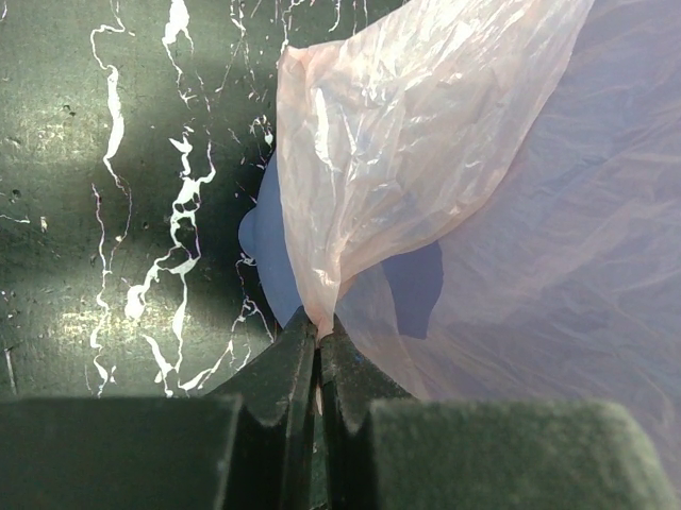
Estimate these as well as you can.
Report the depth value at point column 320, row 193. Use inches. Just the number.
5

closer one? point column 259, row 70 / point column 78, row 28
point column 78, row 28

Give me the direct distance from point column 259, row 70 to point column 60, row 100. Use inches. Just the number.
5

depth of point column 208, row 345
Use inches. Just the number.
11

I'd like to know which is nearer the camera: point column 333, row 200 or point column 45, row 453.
point column 45, row 453

